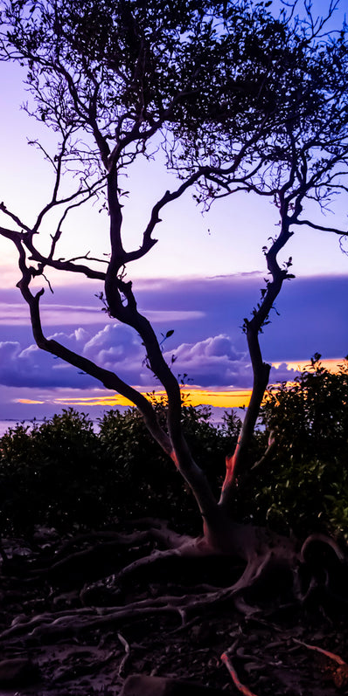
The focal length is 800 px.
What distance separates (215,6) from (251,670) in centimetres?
1218

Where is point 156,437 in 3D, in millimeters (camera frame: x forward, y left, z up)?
(15597, 334, -1734)

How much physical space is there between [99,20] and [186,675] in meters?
12.2

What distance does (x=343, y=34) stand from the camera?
16.7 meters

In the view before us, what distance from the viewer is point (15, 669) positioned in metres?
12.0

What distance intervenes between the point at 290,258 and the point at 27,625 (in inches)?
333

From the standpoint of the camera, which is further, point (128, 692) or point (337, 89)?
point (337, 89)

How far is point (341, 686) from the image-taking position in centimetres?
1144

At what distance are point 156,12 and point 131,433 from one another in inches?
360

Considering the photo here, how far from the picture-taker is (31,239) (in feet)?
51.1

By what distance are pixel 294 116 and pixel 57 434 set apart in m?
8.82

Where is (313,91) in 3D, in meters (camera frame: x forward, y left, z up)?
(16.57, -2.91, 5.36)

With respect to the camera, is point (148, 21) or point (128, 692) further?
point (148, 21)

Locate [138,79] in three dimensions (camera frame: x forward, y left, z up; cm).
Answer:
(1571, 70, 533)

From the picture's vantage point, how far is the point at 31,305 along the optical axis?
50.3ft

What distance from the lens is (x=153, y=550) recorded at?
1833 centimetres

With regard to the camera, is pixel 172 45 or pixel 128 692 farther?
pixel 172 45

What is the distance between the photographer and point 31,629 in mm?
14282

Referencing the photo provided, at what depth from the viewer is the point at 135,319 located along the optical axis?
14.7m

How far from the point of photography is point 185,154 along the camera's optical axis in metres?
17.8

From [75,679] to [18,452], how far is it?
7.03m
